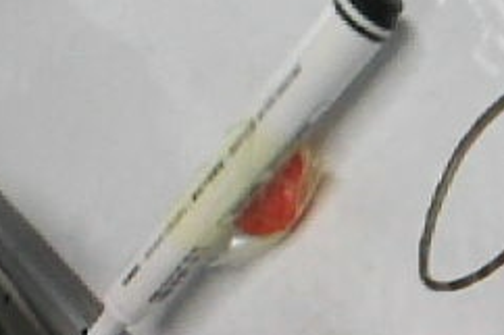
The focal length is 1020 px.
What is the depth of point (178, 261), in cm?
26.9
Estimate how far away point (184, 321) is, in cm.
30.0
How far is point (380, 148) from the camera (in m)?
0.253
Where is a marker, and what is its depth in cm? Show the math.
Location: (357, 21)
Edge pixels: (216, 155), (259, 188)
Size in pixels = √((259 − 216)² + (188 − 155)²) = 54 px
Real size ≈ 1.3 cm
Depth = focal length × real size / size in pixels = 1020 × 1.3 / 54 = 24.6 cm
